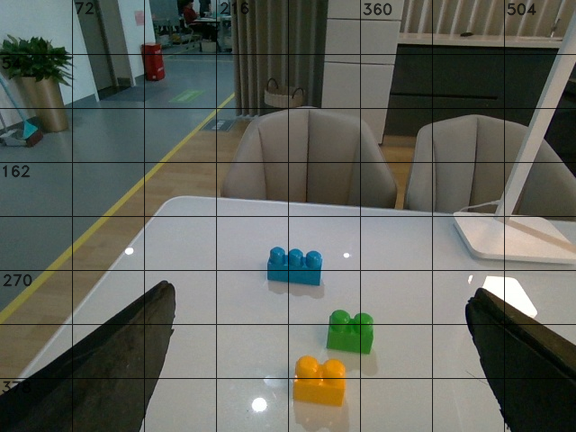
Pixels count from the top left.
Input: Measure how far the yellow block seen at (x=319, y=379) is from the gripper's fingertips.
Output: approx. 0.370 m
